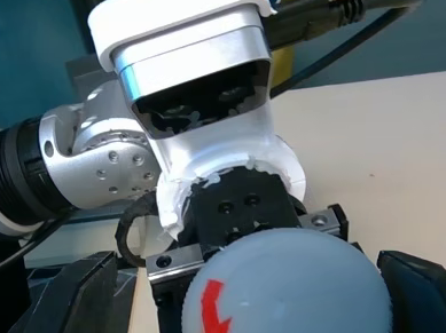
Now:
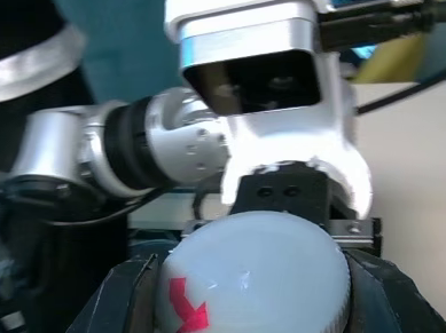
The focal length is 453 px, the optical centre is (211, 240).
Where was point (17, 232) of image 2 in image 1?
out of view
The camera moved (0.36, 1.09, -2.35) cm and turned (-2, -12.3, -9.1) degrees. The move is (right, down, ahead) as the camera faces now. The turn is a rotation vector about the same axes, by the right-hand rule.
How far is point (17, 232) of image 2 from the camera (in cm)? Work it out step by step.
Match in image 1: out of view, so can't triangulate
Depth ≈ 82.8 cm
